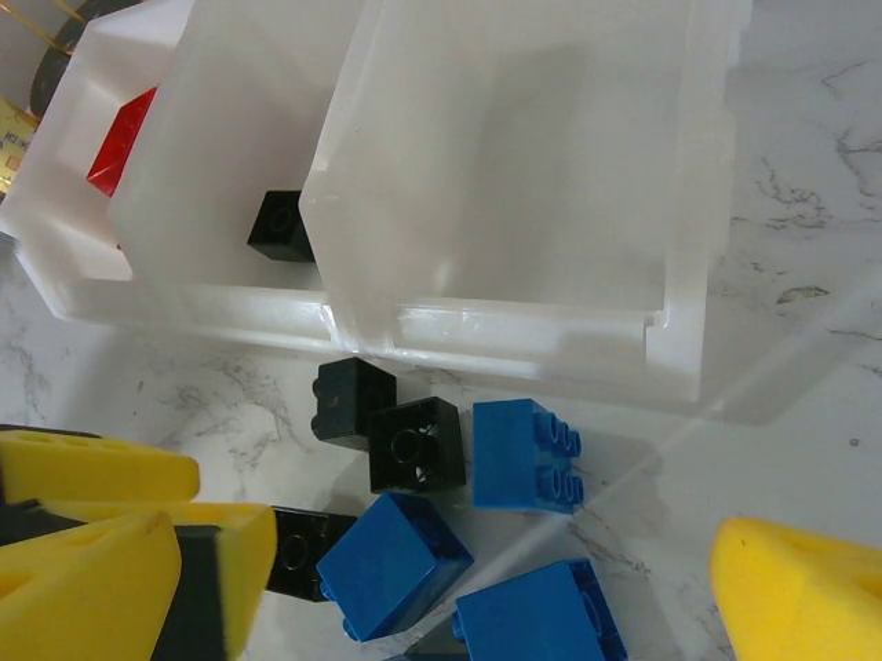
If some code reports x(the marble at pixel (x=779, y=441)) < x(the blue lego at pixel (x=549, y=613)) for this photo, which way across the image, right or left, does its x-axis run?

left

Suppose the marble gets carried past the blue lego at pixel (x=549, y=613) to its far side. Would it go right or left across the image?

left

